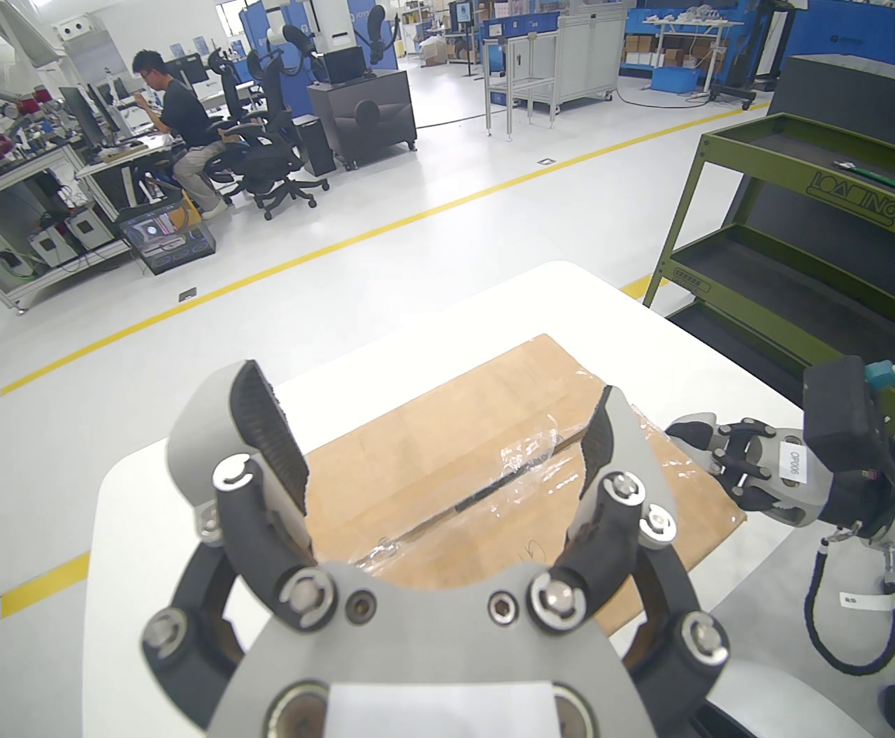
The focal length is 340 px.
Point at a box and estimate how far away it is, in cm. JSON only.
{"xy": [679, 80], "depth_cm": 372.9}
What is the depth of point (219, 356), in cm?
165.5
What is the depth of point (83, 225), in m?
2.307
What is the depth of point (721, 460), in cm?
27.0
